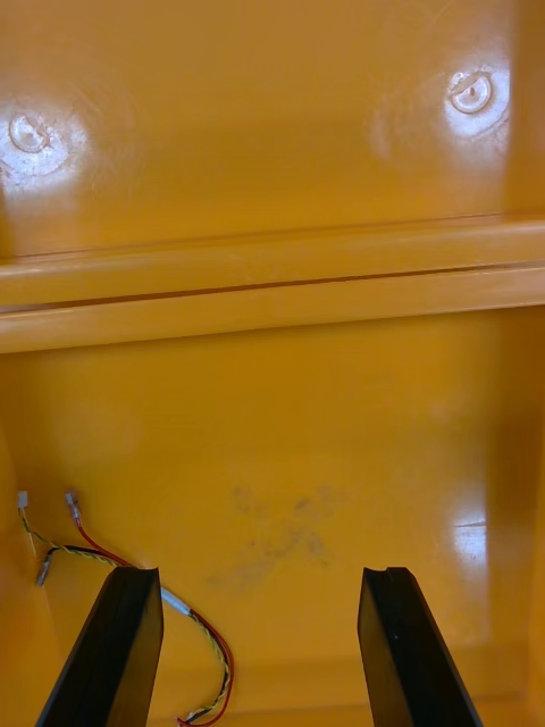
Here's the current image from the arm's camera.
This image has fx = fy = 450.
Find the distance between the spot at pixel (x=147, y=219) and the camera. Measure in mm.
Answer: 218 mm.
Give the depth of the spot at pixel (x=416, y=402) relative to the camera. Measure in mm.
Answer: 242 mm.
In this picture, how far from the camera is the spot at pixel (x=461, y=407)? Measure in mm.
Answer: 243 mm.
Estimate the distance from the camera to the spot at pixel (x=332, y=391). Measure in mm.
Answer: 240 mm.
Say how far the spot at pixel (x=243, y=173) is from the spot at pixel (x=147, y=219). Measure in mm.
Answer: 52 mm.
Work out how far the spot at pixel (x=454, y=349) is from the spot at pixel (x=332, y=391). Measure in mm.
Answer: 68 mm.
